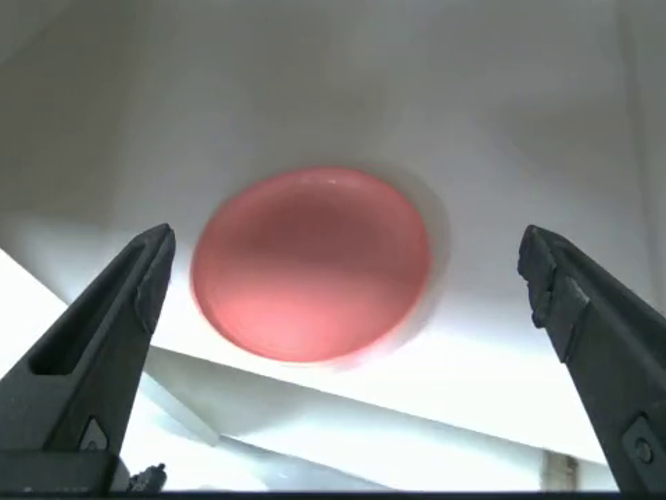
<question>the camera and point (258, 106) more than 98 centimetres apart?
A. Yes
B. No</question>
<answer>B.</answer>
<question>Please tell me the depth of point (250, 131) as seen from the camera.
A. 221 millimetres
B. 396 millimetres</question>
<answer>B.</answer>
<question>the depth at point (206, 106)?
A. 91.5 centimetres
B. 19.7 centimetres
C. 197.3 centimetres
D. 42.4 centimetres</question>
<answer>D.</answer>
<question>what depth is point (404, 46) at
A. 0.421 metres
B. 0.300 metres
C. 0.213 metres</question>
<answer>A.</answer>
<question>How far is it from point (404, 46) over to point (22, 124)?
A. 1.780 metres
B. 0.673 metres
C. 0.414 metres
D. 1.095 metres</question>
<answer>C.</answer>
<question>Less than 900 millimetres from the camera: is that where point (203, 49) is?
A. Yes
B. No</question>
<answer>A.</answer>
